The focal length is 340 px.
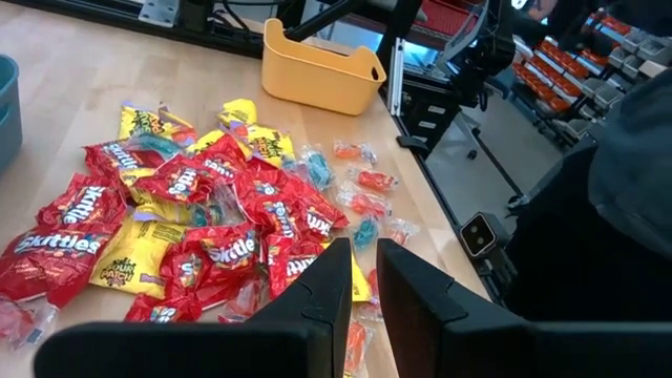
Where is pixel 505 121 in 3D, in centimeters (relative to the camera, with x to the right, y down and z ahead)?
(158.2, -67.6, 321.2)

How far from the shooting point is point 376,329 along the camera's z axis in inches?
12.75

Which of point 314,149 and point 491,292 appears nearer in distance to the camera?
point 491,292

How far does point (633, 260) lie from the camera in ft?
1.050

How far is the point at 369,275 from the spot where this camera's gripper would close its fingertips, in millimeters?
265

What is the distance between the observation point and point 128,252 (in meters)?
0.283

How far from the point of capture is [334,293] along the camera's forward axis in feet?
0.224

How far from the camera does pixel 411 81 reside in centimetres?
76.7

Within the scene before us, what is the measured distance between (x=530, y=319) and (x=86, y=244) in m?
0.461

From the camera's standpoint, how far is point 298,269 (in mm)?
312

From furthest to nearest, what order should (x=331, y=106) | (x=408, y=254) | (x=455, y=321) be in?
(x=331, y=106)
(x=408, y=254)
(x=455, y=321)

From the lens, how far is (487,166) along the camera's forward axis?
8.067ft

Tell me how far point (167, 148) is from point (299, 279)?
1.177 ft

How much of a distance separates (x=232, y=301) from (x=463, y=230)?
308mm

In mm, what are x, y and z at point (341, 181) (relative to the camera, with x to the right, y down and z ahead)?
(4, -15, 462)

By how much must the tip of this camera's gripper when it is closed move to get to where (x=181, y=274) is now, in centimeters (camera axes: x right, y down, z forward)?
(-14.3, 5.0, 17.7)

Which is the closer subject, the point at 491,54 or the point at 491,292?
the point at 491,292

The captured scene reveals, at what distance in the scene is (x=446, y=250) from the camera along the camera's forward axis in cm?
44.1

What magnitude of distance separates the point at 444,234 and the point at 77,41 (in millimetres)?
586

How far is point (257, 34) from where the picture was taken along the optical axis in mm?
647

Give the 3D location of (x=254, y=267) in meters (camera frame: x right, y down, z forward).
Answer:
(-0.074, 0.066, 0.301)

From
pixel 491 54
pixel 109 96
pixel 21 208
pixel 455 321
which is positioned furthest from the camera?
pixel 491 54

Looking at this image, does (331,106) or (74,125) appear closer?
(74,125)

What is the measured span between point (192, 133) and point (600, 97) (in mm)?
3723

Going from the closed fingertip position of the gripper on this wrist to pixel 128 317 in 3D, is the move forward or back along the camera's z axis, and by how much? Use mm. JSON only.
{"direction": "forward", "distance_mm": 149}

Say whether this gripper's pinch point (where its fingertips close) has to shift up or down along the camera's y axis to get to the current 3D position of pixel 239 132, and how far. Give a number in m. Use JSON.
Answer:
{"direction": "up", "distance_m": 0.096}

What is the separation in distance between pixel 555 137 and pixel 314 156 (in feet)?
11.771
